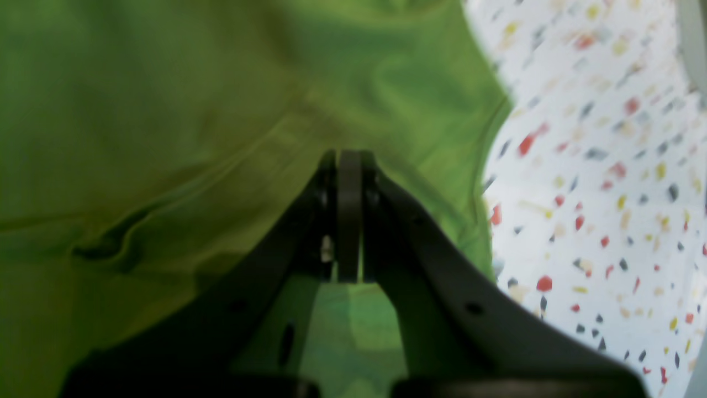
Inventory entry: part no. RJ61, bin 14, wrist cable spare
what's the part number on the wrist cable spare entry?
The part number is RJ61.
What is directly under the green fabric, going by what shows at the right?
A white surface with multicoloured speckles is under the green fabric.
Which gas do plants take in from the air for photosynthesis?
Plants take in carbon dioxide for photosynthesis.
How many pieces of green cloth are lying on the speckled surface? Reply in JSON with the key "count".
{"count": 1}
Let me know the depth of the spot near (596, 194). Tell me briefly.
23.0 cm.
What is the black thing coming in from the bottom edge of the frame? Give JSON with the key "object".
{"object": "gripper"}
